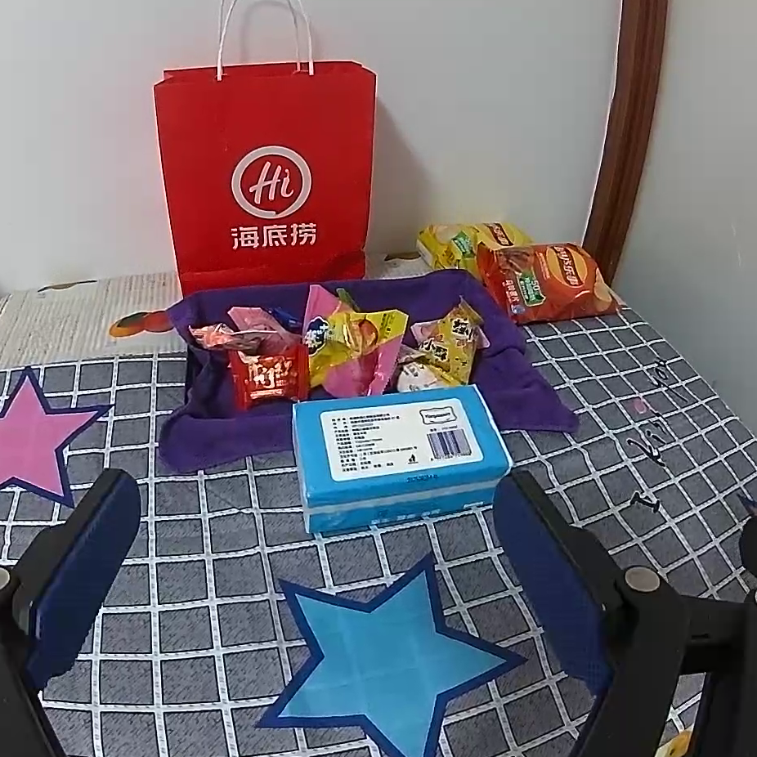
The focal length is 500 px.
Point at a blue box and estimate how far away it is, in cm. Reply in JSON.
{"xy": [400, 456], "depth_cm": 35.3}
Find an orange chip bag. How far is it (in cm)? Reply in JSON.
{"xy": [536, 283], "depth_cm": 57.3}
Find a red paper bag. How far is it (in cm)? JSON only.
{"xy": [264, 146], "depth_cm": 48.8}
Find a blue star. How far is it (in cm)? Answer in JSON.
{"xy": [387, 666], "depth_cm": 27.4}
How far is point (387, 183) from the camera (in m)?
0.677
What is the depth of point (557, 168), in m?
0.720
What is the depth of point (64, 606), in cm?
7.1
